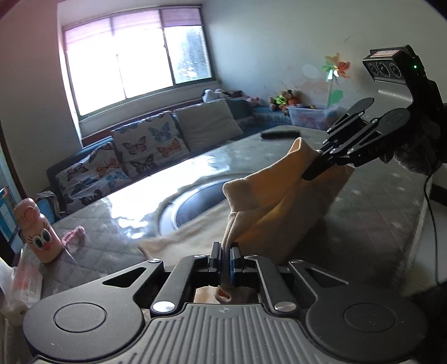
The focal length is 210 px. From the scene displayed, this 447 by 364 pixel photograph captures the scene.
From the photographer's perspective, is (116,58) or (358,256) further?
(116,58)

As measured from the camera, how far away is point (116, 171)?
1.61 metres

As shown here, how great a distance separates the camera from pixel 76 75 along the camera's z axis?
1.81m

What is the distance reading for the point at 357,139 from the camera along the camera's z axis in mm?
186

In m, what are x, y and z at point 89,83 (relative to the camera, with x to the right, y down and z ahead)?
(-1.757, -1.479, 1.956)

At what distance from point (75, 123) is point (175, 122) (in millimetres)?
1058

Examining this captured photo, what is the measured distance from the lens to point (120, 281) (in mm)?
72

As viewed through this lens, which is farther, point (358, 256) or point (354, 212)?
point (354, 212)

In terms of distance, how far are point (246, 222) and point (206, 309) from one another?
9.9 centimetres

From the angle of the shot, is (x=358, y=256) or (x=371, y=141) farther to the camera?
(x=358, y=256)

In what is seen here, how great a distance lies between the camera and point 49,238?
348mm

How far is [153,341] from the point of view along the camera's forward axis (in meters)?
0.04

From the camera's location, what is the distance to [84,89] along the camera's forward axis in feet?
6.41

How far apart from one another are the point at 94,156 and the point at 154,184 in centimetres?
135.9

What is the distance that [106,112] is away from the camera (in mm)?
2127

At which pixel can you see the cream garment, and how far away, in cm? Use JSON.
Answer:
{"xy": [279, 201], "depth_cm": 17.4}

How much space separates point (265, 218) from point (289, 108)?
6.279 ft

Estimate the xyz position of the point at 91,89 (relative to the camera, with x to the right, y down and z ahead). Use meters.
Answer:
(-1.738, -1.399, 2.006)
